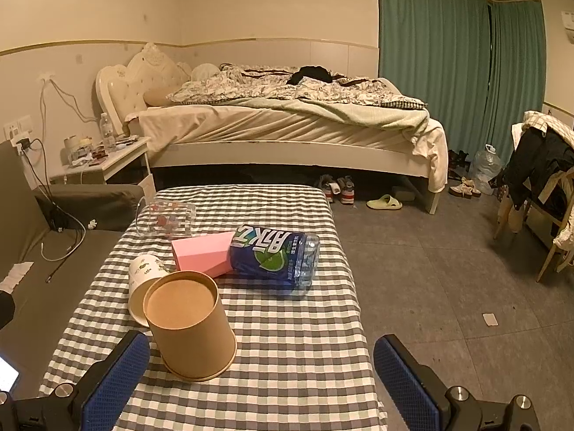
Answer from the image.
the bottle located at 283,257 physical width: 7 cm.
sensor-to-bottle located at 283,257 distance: 33 cm.
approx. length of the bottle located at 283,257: 11 cm.
